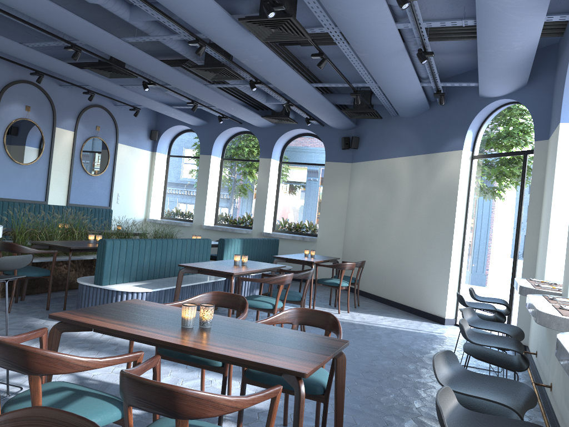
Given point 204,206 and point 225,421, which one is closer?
point 225,421

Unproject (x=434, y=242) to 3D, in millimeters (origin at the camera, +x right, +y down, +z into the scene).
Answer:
(2406, 458, 7887)

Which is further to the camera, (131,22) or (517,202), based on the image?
(517,202)

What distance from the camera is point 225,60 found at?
718cm

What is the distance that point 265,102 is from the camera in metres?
9.70

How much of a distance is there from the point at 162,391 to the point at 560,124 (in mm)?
5130

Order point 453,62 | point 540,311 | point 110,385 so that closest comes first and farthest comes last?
point 540,311, point 110,385, point 453,62

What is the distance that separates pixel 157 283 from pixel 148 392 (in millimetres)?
4307

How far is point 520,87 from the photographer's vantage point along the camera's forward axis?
6529mm

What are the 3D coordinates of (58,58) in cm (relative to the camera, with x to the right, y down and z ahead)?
(-423, -290, 921)

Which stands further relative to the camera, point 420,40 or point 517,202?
point 517,202

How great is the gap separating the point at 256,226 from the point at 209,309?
8.73 metres

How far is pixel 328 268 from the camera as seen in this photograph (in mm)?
10659

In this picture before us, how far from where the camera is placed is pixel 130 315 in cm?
274

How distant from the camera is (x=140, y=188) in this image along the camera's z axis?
1222 cm

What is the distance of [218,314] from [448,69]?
5024mm

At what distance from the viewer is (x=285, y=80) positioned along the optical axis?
726 centimetres

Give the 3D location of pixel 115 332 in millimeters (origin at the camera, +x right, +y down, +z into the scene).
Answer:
(-822, 581, 2403)

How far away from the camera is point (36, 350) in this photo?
1.90 metres

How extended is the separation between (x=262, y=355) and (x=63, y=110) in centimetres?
916

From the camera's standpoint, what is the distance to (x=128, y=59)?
6981 millimetres

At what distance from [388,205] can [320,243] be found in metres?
2.12

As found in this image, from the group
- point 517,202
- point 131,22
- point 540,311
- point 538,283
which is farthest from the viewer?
point 517,202
